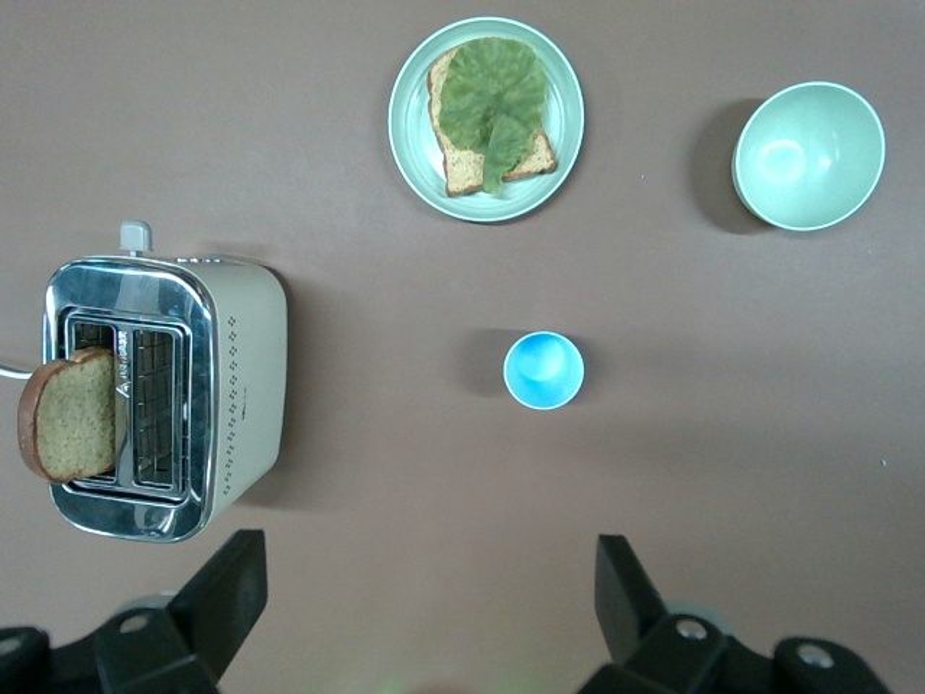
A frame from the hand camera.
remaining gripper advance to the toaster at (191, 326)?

Roughly 12.0 inches.

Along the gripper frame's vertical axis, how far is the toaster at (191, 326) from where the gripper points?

Up 2.3 inches.

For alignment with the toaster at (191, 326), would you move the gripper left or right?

Left.

